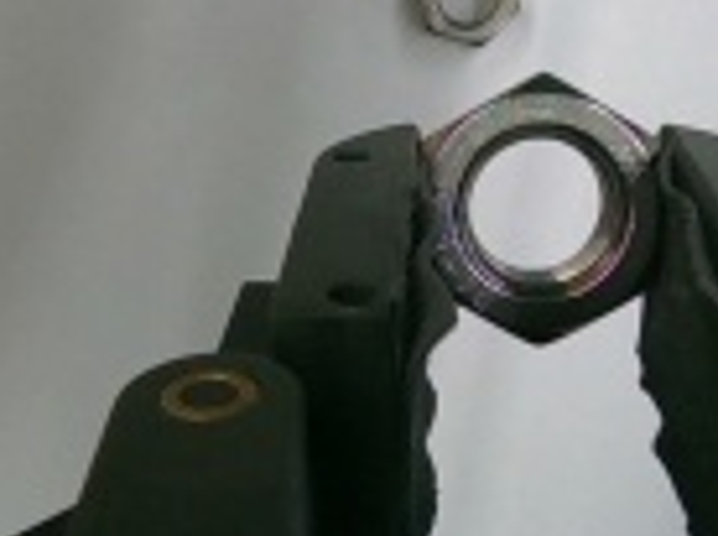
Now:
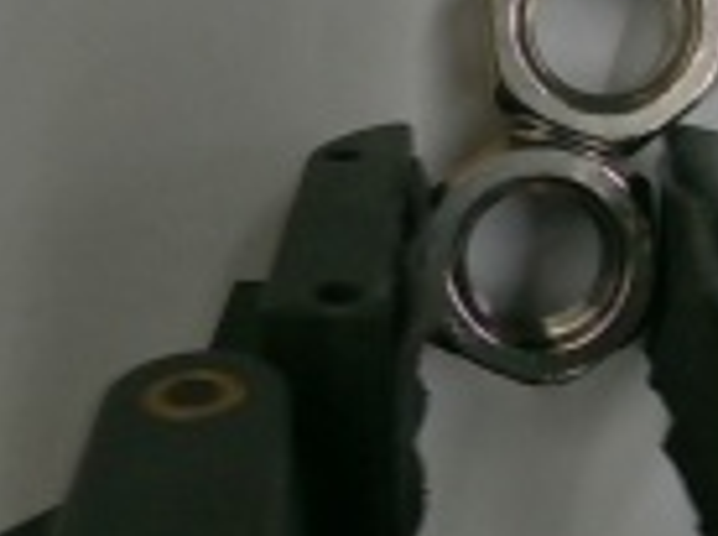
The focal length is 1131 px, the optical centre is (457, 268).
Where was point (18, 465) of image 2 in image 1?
[249, 121]
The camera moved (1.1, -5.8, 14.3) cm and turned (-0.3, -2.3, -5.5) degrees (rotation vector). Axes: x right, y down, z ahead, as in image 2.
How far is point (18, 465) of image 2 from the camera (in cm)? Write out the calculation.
Match in image 1: (249, 121)
Lens distortion: small
Corrected for the turn = (249, 121) rotated by (0.3, 2.3, 5.5) degrees = (311, 99)
Parallax in y = 99 − 465 = -366 px
Pixels from centre = 99 − 268 = -169 px
Depth = (focal length × move down − pixels from centre × move ahead) ÷ parallax = (1131 × (-5.8) − (-169) × 14.3) ÷ (-366) = (-6559.8 − (-2416.7)) ÷ (-366) = -4143.1 ÷ (-366) = 11.3 cm
